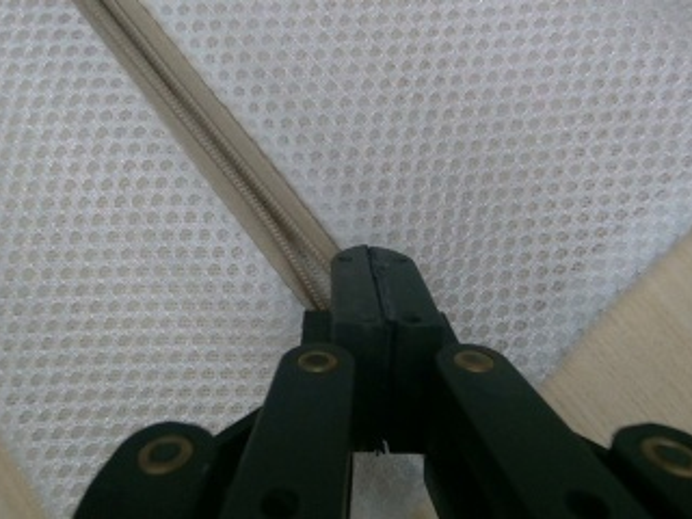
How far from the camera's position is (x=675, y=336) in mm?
114

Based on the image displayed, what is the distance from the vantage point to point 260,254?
11.0 cm

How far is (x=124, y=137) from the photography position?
0.373 ft

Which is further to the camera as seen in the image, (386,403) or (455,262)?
(455,262)

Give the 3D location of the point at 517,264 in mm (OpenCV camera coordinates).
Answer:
(41, 1, 113)

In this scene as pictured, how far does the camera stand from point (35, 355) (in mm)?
107

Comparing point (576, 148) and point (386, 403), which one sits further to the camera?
point (576, 148)

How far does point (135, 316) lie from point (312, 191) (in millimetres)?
52

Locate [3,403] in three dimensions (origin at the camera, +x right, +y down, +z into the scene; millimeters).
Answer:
(-80, 33, 105)

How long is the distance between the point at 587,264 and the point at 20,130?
14.2 cm

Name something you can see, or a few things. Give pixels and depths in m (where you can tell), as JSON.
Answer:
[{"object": "zipper tape", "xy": [219, 152], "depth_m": 0.114}, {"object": "mesh", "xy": [522, 130]}]

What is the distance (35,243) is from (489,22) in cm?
12.5

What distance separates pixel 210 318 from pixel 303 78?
0.063 metres

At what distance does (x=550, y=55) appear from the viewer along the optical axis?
0.119 metres

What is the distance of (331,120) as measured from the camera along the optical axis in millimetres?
115

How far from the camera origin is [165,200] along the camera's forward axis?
112mm

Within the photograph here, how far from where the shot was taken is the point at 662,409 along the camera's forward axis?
112mm
